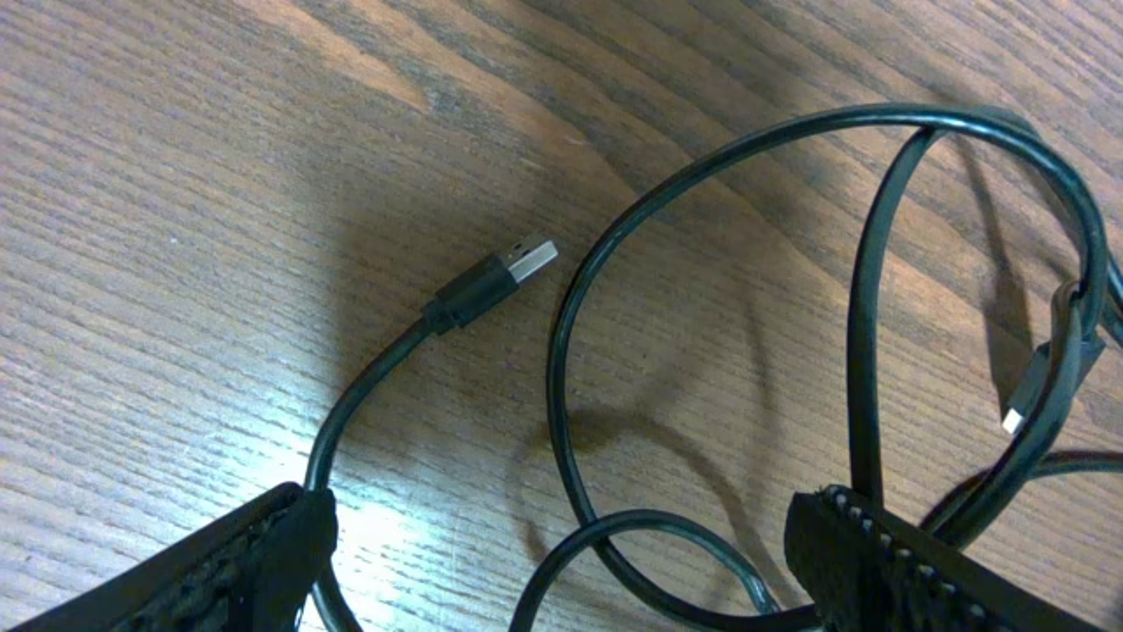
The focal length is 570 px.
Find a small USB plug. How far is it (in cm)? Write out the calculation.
Position in the image: (500, 272)
Edge pixels: (428, 324), (548, 240)
Size in the image = √((548 - 428)² + (324 - 240)²) = 146 px
Real size ≈ 3.7 cm
Distance from the camera = focal length × real size / size in the image = 570 × 3.7 / 146 = 14.4 cm
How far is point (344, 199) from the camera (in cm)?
14.0
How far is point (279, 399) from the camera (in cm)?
13.9
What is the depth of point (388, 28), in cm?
13.9
